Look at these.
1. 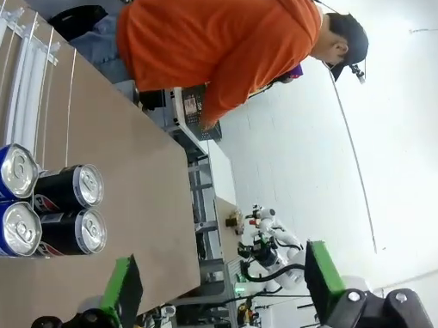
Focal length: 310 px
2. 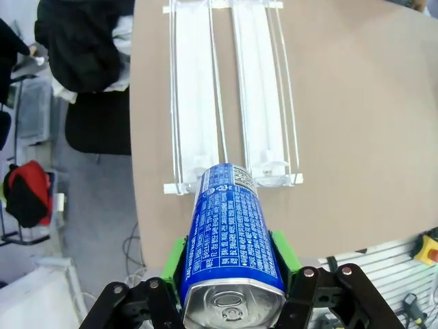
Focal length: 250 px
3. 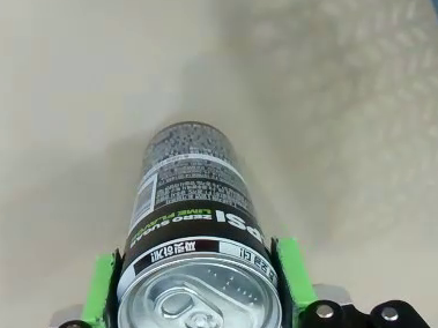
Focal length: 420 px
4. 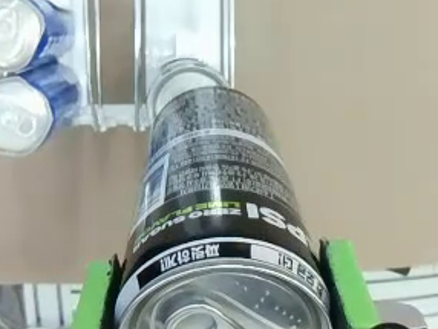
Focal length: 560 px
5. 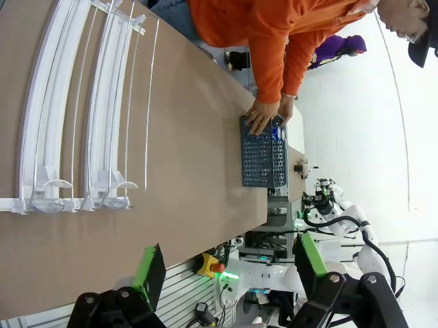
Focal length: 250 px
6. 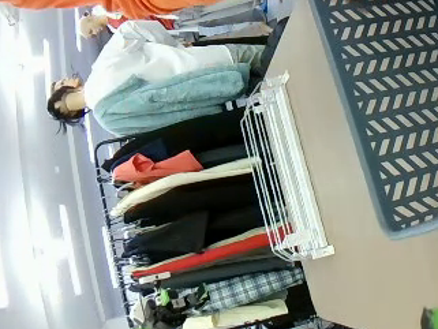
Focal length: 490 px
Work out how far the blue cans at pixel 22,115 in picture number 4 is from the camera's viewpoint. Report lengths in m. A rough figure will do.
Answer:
0.3
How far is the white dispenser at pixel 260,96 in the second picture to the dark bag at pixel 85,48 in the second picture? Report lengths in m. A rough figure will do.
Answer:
0.7
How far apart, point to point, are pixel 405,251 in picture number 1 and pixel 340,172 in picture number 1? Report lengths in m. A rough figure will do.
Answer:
1.5
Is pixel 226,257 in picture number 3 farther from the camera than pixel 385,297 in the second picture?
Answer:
Nope
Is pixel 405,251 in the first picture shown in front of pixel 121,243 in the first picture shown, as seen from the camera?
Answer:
Nope
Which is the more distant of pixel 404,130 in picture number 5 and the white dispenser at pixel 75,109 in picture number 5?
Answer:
pixel 404,130 in picture number 5
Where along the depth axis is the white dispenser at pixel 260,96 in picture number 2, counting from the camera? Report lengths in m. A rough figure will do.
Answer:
0.4
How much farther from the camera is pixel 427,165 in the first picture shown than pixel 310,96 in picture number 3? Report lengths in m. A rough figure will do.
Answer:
3.6
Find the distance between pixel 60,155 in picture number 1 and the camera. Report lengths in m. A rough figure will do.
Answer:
0.5
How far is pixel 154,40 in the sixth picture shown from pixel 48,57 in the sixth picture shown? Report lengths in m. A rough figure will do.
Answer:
3.3
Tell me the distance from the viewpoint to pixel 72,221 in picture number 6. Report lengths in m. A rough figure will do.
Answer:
4.9
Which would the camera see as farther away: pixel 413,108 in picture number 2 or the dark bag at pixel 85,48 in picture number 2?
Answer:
dark bag at pixel 85,48 in picture number 2
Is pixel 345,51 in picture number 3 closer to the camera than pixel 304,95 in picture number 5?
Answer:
Yep
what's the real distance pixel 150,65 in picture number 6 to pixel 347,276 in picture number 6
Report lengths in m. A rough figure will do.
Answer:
1.2
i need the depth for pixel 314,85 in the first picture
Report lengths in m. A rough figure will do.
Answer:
4.7
